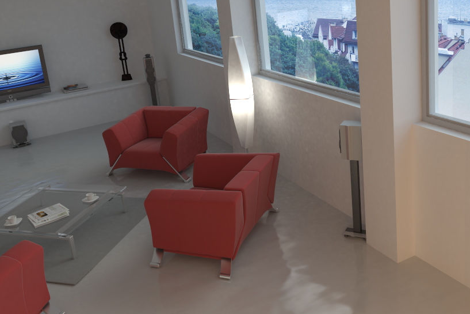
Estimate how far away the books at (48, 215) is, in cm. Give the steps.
Edge pixels: (30, 221), (67, 208)
Physical size ≈ 40.4 cm
Size in the image = √((67 − 30)² + (221 − 208)²) = 39 px
Focal length ≈ 510 px
Distance = focal length × physical size ÷ size in the image = 510 × 40.4 ÷ 39 = 528.3 cm
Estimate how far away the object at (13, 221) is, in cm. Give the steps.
Edge pixels: (5, 220), (21, 220)
Physical size ≈ 16.2 cm
Size in the image = 21 − 5 = 16 px
Distance = focal length × physical size ÷ size in the image = 510 × 16.2 ÷ 16 = 516.4 cm
